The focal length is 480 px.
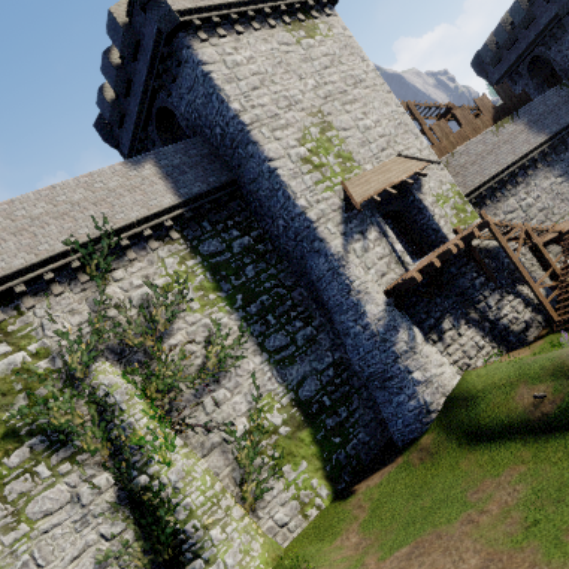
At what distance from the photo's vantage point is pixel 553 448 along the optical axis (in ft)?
44.3

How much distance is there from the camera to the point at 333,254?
1998 cm

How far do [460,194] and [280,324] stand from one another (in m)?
12.1

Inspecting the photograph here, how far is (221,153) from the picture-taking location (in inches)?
875

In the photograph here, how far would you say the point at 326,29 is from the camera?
81.4 ft

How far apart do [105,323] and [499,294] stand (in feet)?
58.3

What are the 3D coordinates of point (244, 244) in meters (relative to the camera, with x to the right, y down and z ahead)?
(-1.79, -1.81, 21.80)

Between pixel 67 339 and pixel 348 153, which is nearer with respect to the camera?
pixel 67 339

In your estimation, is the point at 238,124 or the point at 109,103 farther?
the point at 109,103

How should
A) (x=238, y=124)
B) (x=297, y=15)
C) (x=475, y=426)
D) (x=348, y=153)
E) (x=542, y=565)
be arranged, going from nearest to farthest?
1. (x=542, y=565)
2. (x=475, y=426)
3. (x=238, y=124)
4. (x=348, y=153)
5. (x=297, y=15)

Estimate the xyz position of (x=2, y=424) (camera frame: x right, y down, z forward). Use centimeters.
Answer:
(-901, 451, 1576)

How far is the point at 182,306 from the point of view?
64.3ft

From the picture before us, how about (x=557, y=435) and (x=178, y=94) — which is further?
(x=178, y=94)

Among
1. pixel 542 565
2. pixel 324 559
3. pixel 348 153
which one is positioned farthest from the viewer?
pixel 348 153

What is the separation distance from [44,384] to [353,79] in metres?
19.6

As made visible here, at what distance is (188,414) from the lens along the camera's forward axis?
1818 cm

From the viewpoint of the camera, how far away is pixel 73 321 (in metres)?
17.7

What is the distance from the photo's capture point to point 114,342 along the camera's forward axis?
57.9ft

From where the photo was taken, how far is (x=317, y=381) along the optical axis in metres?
20.9

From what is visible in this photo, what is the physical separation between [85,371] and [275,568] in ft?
31.2

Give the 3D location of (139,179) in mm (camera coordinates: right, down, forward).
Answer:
(-5946, -4308, 20245)

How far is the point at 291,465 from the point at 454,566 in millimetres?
8524

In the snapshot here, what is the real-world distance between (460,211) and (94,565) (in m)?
21.7
